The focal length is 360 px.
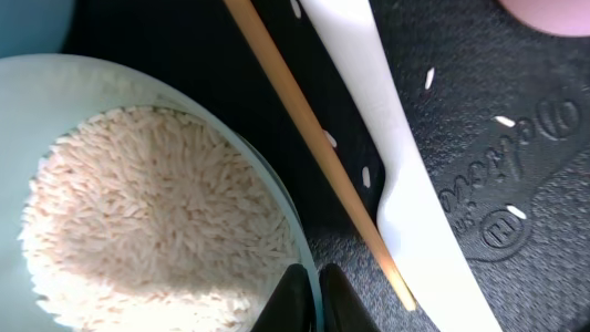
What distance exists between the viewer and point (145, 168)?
11.3 cm

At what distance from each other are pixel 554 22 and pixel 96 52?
0.472ft

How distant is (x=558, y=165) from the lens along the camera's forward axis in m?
0.113

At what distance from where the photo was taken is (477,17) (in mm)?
109

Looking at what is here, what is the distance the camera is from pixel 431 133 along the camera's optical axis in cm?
11.6

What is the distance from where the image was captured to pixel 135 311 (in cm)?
12.1

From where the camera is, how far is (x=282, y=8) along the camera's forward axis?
115mm

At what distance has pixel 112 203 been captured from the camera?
0.380 ft

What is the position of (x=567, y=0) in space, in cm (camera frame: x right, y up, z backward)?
(6.7, 4.0, -8.2)

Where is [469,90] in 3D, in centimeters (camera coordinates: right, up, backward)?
(5.7, 2.5, -11.2)

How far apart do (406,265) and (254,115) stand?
73 mm

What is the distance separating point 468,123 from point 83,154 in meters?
0.122

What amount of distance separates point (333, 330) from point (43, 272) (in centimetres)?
10.2

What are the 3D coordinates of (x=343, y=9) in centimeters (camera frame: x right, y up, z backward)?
(1.5, 4.9, -11.1)

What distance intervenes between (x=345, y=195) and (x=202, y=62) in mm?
66

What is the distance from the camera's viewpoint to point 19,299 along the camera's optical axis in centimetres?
11.6

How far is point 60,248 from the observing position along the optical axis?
0.118m
